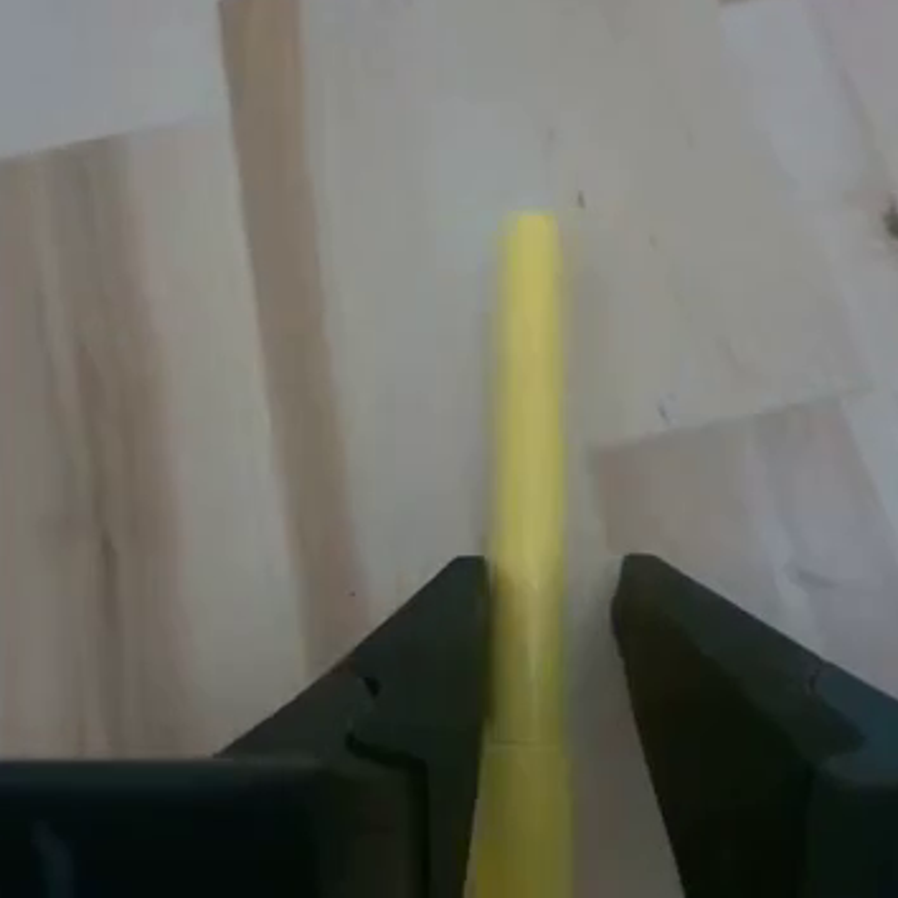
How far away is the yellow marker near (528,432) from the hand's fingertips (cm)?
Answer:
2.2 cm
